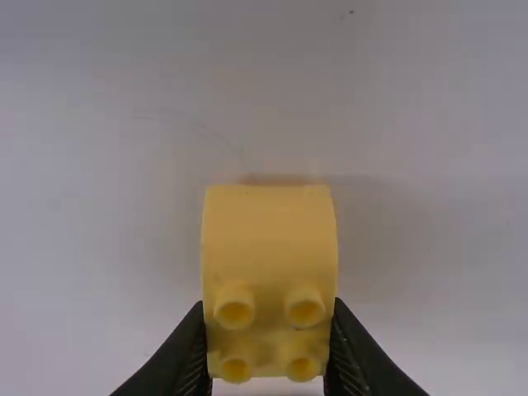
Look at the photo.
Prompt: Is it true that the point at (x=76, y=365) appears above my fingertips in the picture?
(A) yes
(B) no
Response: B

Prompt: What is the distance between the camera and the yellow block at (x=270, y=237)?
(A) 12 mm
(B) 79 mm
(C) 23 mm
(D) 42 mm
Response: B

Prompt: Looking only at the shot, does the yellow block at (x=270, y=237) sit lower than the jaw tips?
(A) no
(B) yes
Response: A

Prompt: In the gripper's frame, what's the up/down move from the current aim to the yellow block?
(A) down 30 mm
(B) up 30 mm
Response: B

